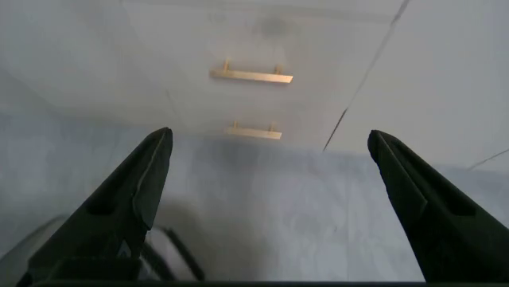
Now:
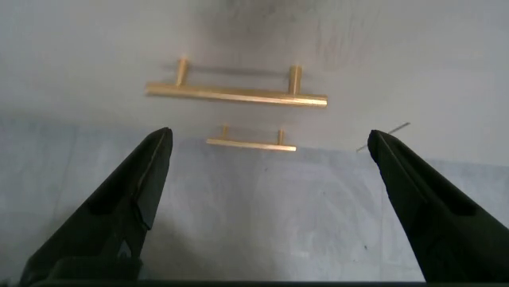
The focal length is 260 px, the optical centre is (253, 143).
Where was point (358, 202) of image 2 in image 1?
[329, 195]
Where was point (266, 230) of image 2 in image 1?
[259, 215]
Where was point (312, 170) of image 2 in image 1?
[295, 171]
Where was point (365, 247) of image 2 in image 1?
[335, 229]
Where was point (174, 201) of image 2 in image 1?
[189, 191]
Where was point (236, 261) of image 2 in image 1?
[235, 238]
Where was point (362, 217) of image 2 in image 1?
[332, 206]
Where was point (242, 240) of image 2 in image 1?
[240, 222]
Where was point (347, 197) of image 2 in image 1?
[321, 191]
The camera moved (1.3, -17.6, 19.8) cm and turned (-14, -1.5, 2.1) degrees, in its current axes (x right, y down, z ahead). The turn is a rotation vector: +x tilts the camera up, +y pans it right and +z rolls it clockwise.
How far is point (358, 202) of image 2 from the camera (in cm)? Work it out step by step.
In image 1: (329, 195)
Lens distortion: small
Without the rotation = (329, 195) rotated by (14, 1.5, -2.1) degrees = (336, 128)
Shift in y = 128 - 202 = -74 px
Pixels from centre = 128 - 143 = -15 px
Depth = (focal length × move down - pixels from centre × move ahead) / shift = (260 × (-17.6) - (-15) × 19.8) / (-74) = (-4576 - (-297)) / (-74) = -4279 / (-74) = 57.8 cm
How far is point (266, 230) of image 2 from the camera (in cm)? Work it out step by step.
In image 1: (259, 215)
Lens distortion: small
Without the rotation = (259, 215) rotated by (14, 1.5, -2.1) degrees = (267, 149)
Shift in y = 149 - 230 = -81 px
Pixels from centre = 149 - 143 = 6 px
Depth = (focal length × move down - pixels from centre × move ahead) / shift = (260 × (-17.6) - 6 × 19.8) / (-81) = (-4576 - 118.8) / (-81) = -4694.8 / (-81) = 58.0 cm
